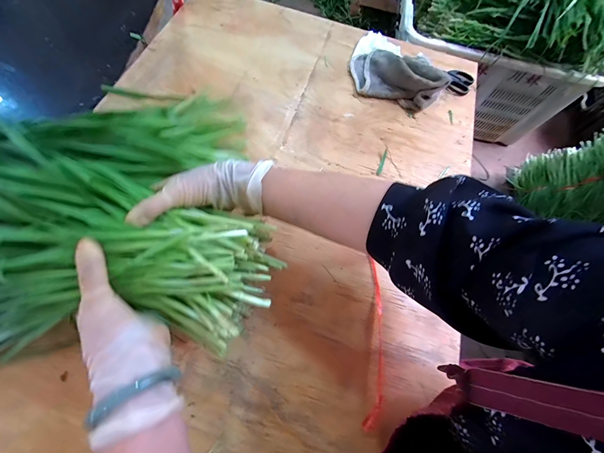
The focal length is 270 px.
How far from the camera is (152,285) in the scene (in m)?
0.242

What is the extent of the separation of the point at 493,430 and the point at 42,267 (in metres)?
0.377

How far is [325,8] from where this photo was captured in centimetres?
148.0

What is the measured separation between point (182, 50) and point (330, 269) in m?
0.477

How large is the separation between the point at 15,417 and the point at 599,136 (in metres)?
1.334

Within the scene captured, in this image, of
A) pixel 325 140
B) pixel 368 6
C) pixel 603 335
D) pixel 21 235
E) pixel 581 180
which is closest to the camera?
pixel 603 335

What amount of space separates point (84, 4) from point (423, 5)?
100.3 centimetres

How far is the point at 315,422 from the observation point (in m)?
0.293

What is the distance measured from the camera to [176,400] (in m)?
0.219

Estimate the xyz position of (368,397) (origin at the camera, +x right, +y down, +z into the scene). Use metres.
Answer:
(0.075, 0.193, 0.305)

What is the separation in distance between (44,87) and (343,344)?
2.052ft

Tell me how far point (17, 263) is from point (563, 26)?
1275 mm

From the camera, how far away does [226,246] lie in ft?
0.856

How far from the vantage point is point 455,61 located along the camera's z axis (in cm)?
55.5

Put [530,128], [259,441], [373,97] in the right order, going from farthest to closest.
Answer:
[530,128] > [373,97] > [259,441]

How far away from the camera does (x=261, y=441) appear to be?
0.283 meters

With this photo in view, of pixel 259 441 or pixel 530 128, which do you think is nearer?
pixel 259 441

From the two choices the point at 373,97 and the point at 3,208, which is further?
the point at 373,97

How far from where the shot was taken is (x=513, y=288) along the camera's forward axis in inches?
6.49

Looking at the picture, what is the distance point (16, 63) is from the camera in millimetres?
474

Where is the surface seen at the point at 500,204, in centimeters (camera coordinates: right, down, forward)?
(15.9, -1.8, 21.5)

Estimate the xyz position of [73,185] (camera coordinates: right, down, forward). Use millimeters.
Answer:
(-223, -40, 263)

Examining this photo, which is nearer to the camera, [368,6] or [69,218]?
[69,218]
